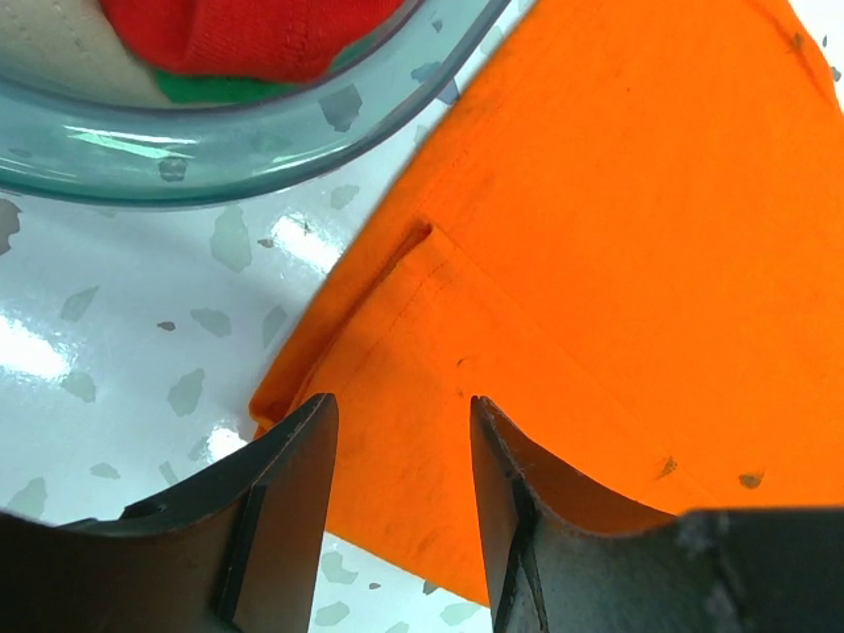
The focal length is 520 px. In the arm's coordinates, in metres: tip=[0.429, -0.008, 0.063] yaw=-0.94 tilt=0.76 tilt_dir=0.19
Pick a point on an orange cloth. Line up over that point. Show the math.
Orange cloth: pixel (604, 253)
Where the gripper would land: (357, 365)
Offset right in the image ~ 0.114 m
Offset up in the image ~ 0.041 m
Image right, in the arm's axes = (cos(yaw), sin(yaw)) = (cos(-0.94), sin(-0.94)) = (0.590, -0.808)
Image up, in the arm's axes = (-sin(yaw), cos(yaw)) = (0.808, 0.590)
Move = offset right * image right + offset up * image up = 0.114 * (0.590, -0.808) + 0.041 * (0.808, 0.590) = (0.100, -0.068) m
Goal = tip + move = (0.429, -0.008) + (0.100, -0.068) = (0.529, -0.076) m
Length of the move = sqrt(0.100**2 + (-0.068)**2) = 0.121 m
Lined up before moving (within 0.02 m)? 0.121 >= 0.02, so no
